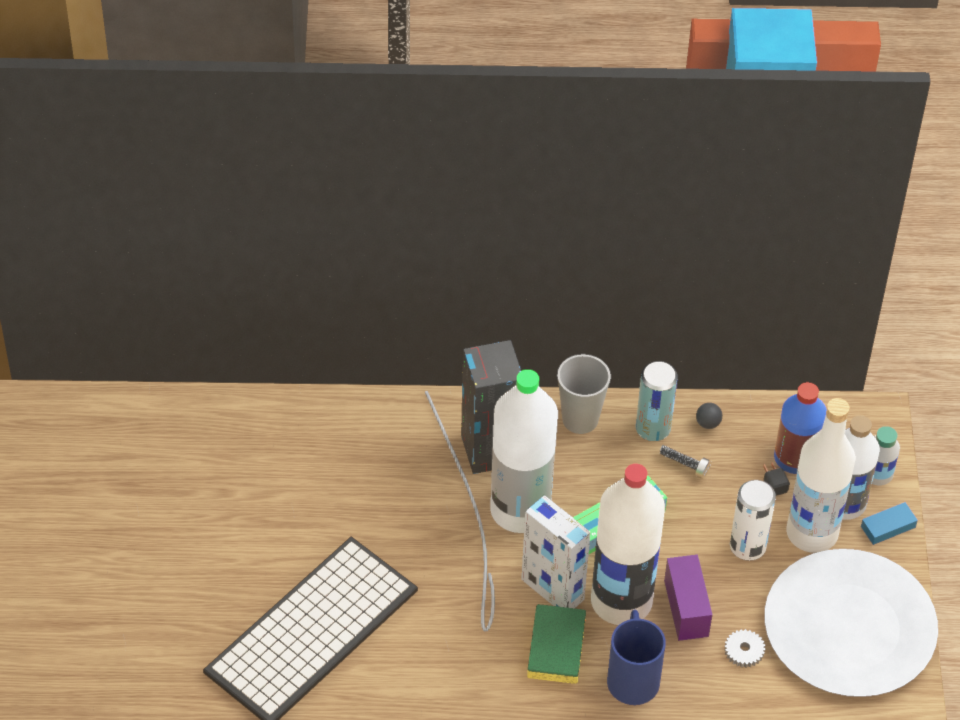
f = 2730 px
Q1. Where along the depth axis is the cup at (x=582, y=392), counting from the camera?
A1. About 407 centimetres.

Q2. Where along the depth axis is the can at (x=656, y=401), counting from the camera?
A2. About 397 centimetres.

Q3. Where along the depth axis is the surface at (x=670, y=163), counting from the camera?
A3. About 417 centimetres.

